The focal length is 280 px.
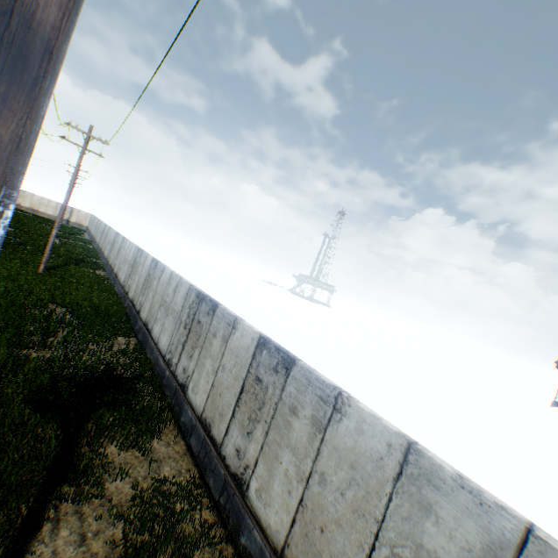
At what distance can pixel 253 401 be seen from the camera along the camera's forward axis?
6124mm

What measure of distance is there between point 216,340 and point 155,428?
2786 mm

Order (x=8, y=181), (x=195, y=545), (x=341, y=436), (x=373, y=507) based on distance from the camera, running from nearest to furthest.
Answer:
1. (x=8, y=181)
2. (x=373, y=507)
3. (x=341, y=436)
4. (x=195, y=545)

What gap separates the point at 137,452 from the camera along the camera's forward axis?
6873 mm

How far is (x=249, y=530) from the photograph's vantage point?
17.1ft

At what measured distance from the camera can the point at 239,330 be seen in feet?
23.6

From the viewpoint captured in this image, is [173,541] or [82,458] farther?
[82,458]

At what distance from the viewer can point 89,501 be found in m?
5.30

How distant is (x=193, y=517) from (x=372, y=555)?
3868 mm

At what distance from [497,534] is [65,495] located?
6769 millimetres

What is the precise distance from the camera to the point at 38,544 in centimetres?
441

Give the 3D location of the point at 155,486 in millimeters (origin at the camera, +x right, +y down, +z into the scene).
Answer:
(-2644, 4436, 6015)

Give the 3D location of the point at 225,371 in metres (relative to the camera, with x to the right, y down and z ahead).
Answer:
(-1.37, 2.36, 7.20)

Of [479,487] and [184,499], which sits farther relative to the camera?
[184,499]

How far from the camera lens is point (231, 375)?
22.9 ft

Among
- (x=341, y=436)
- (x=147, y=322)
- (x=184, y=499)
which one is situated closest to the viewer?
(x=341, y=436)

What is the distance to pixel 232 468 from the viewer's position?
6.04 metres

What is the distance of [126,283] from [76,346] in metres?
8.64

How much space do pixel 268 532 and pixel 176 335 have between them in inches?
263

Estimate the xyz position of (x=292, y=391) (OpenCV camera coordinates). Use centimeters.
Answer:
(26, 215, 536)

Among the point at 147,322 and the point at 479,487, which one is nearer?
the point at 479,487

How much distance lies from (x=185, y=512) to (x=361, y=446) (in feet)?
13.1

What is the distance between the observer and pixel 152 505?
18.2 ft
